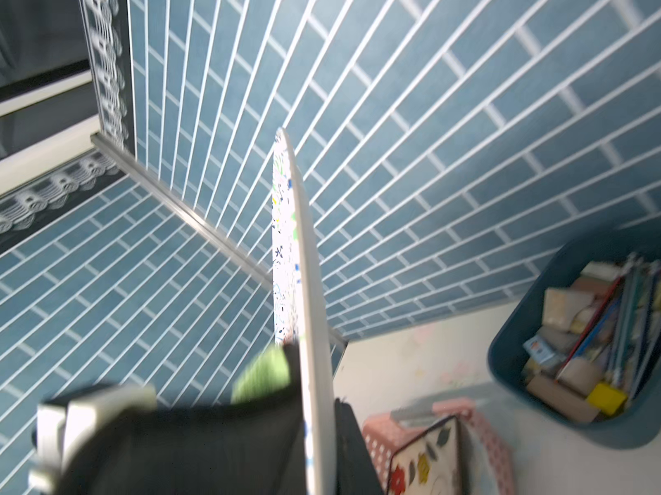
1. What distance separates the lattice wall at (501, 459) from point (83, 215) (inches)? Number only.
37.4
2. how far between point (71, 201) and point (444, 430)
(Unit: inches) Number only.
35.6
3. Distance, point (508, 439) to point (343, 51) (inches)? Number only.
21.4
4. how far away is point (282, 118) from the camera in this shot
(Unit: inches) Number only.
19.8
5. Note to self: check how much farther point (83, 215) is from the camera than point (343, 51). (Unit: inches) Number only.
10.9
